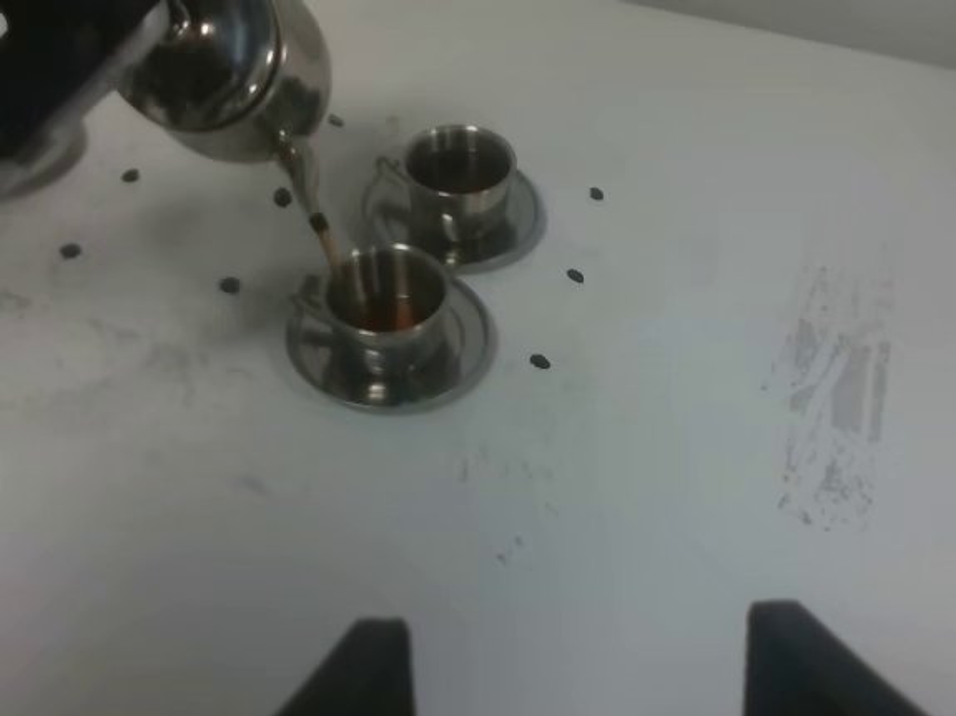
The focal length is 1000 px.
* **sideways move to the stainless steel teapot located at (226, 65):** Left by 11.0 cm.
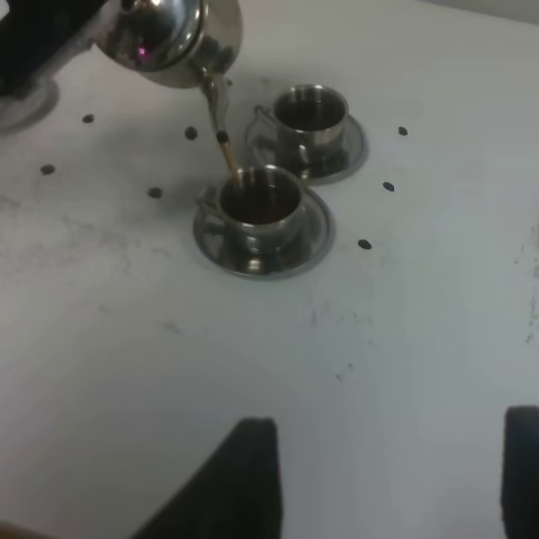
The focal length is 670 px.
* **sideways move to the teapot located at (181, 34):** Left by 9.8 cm.
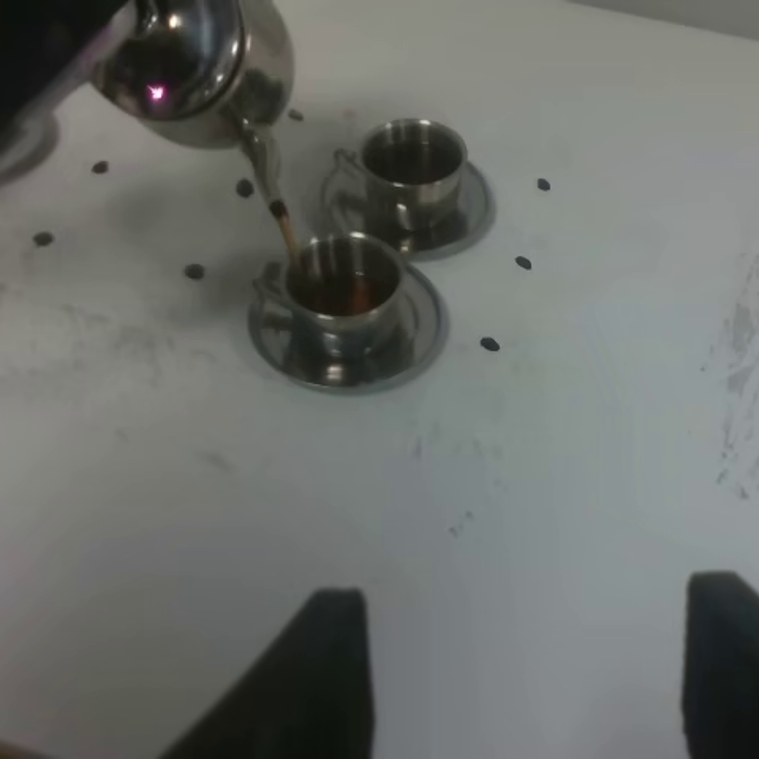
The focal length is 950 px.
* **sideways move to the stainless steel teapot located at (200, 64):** Left by 10.7 cm.
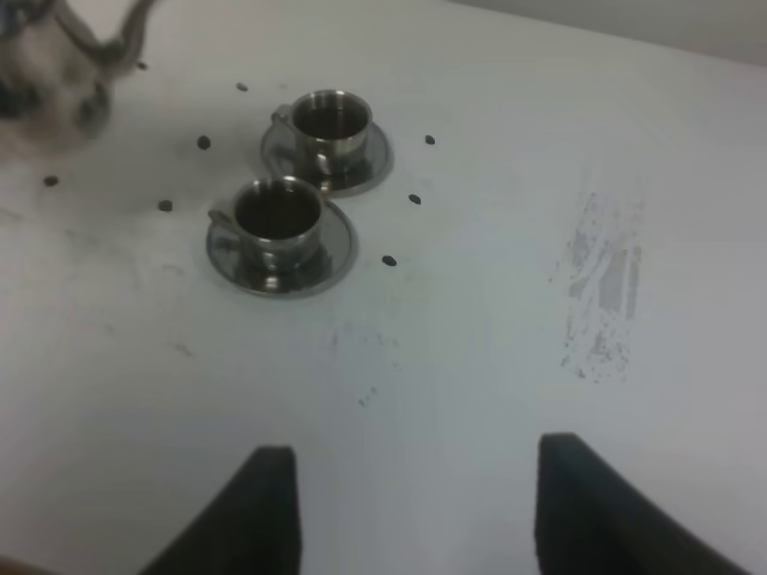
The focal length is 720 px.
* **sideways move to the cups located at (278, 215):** Left by 7.0 cm.
